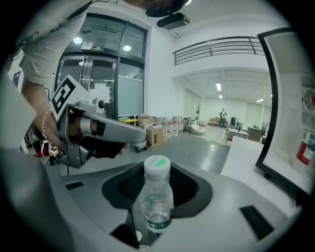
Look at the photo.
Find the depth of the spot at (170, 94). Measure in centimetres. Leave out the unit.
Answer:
300.8
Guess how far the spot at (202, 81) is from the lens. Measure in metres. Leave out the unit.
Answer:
3.364
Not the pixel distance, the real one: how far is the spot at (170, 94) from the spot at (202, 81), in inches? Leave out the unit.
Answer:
86.7
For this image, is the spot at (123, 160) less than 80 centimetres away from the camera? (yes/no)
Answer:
no
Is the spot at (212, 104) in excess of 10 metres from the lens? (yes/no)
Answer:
no
